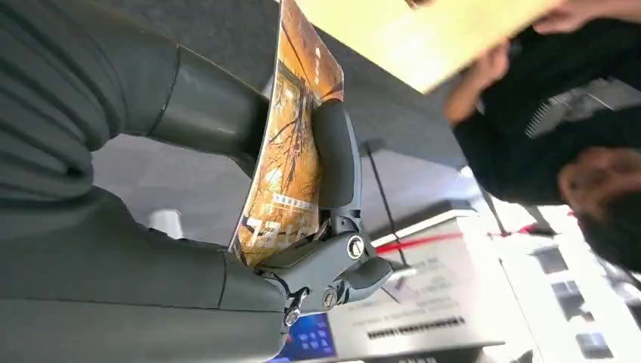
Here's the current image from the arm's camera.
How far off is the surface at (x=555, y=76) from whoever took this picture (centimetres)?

The surface at (x=555, y=76) is at a depth of 72.8 cm.

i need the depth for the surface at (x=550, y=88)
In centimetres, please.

Seen from the camera, the surface at (x=550, y=88) lies at a depth of 73.8 cm.

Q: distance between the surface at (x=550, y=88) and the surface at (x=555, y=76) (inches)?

The distance separating the surface at (x=550, y=88) and the surface at (x=555, y=76) is roughly 1.0 in.

